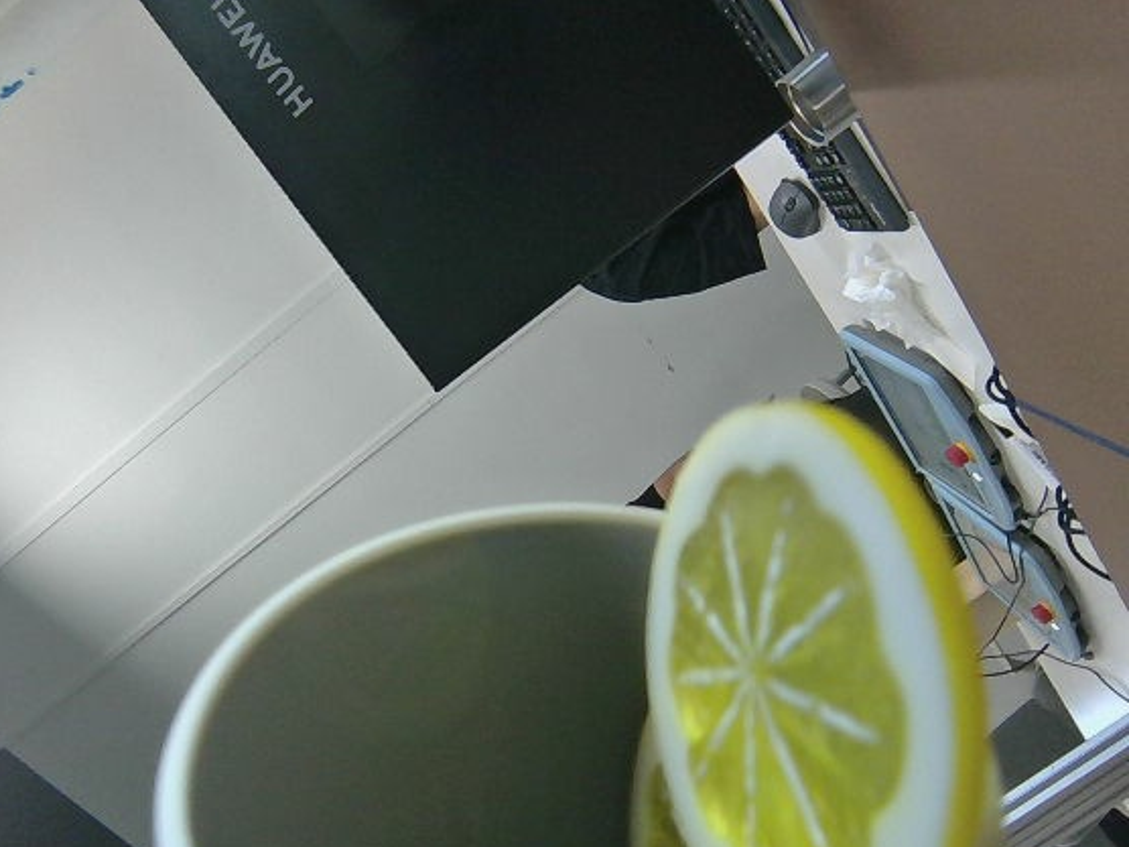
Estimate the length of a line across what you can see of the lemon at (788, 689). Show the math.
Actual span ~ 4.3 cm
Edges: (653, 712), (972, 659)
Apparent span = sqrt((972 - 653)**2 + (712 - 659)**2) = 323 px
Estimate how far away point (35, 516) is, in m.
2.714
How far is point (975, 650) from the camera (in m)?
0.118
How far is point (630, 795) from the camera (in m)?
0.145
